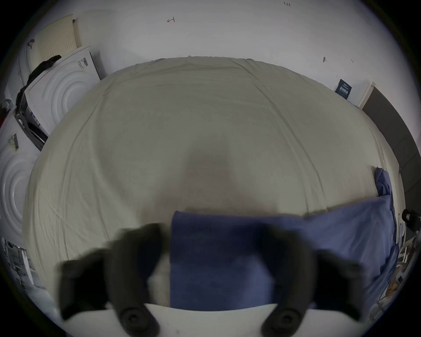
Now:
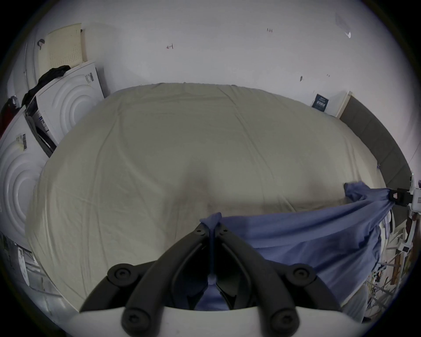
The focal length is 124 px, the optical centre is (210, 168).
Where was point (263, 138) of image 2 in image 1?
[294, 120]
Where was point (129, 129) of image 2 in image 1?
[110, 110]
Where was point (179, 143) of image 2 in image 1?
[165, 124]
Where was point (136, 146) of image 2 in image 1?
[110, 132]
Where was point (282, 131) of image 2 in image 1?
[315, 113]
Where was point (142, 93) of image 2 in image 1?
[138, 70]
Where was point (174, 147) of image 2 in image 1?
[157, 130]
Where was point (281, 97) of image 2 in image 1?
[304, 76]
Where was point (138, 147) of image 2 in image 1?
[111, 133]
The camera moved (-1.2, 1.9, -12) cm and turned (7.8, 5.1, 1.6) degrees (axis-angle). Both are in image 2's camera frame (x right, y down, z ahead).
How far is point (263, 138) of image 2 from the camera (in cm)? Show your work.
Match in image 1: (294, 120)
Lens distortion: too large to triangulate
Estimated depth ≈ 34.2 cm
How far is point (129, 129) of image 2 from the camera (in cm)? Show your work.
Match in image 1: (110, 110)
Lens distortion: too large to triangulate
Estimated depth ≈ 33.6 cm
